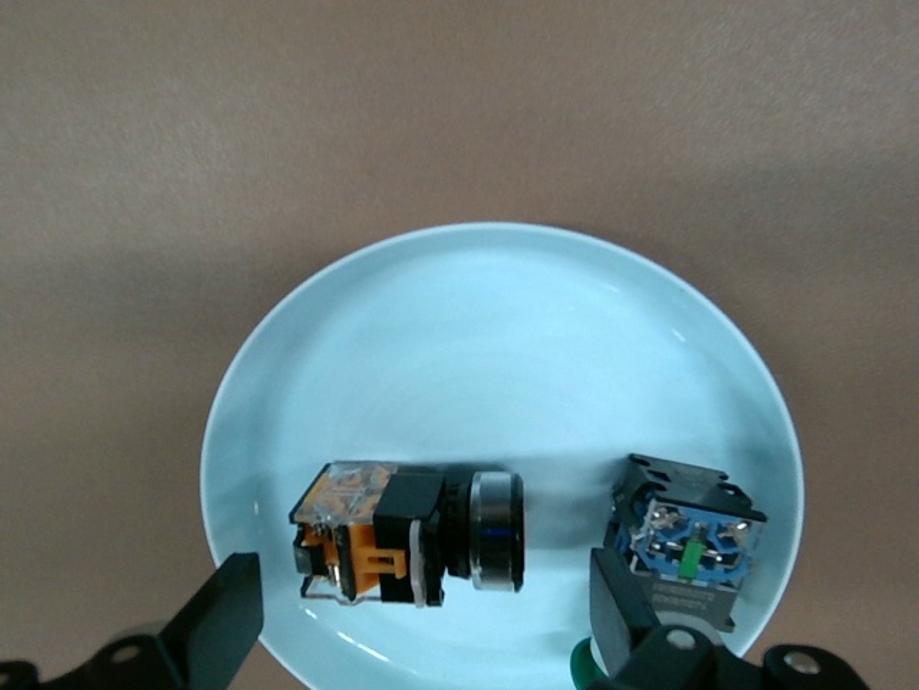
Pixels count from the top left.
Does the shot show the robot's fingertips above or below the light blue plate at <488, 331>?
Below
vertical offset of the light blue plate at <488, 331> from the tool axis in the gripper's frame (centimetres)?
6.8 cm up
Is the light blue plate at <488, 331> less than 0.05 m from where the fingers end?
No
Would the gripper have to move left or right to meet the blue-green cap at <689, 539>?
Right
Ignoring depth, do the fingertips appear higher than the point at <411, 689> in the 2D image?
Yes
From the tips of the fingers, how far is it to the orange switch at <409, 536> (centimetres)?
1.6 cm
